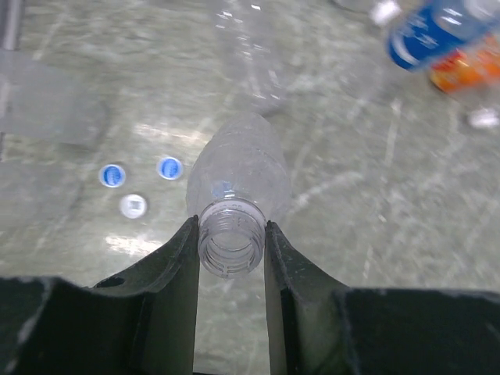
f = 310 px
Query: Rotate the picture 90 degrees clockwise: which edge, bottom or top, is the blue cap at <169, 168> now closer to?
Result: top
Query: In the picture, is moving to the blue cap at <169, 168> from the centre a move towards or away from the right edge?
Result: away from
